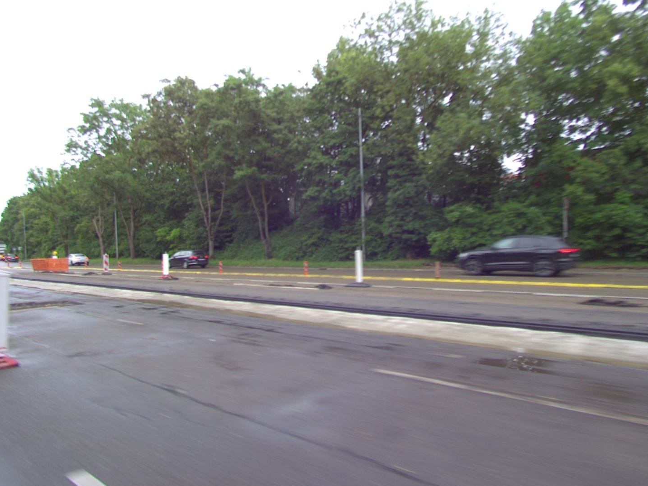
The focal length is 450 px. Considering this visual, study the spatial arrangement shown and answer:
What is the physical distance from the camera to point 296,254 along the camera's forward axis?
34.0 m

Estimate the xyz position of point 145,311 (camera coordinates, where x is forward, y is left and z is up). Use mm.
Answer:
(12377, 4931, -1830)

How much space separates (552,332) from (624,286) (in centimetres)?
781

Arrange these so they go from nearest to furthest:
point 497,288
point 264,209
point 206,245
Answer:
point 497,288, point 264,209, point 206,245

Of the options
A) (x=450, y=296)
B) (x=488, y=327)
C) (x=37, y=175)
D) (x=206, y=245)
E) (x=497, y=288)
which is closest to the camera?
(x=488, y=327)

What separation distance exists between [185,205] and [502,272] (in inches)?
1617

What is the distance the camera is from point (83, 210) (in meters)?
64.0

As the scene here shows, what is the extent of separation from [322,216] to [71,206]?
53414 mm

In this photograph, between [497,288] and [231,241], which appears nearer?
[497,288]

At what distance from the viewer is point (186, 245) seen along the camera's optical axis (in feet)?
147

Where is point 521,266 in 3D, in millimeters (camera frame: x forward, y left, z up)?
(18834, -8181, -956)

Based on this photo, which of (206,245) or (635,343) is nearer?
(635,343)

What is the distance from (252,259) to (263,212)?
13.1ft

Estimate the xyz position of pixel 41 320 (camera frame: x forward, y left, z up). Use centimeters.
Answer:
(1102, 697, -184)

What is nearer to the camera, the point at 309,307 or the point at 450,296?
the point at 309,307

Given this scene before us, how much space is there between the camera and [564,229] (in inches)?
840

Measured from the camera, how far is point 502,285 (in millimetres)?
15627

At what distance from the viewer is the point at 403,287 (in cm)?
1603

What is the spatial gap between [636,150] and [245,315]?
20245mm

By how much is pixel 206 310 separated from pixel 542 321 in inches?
330

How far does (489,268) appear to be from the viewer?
19654mm

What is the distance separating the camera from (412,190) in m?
25.7

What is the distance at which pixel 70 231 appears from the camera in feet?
226
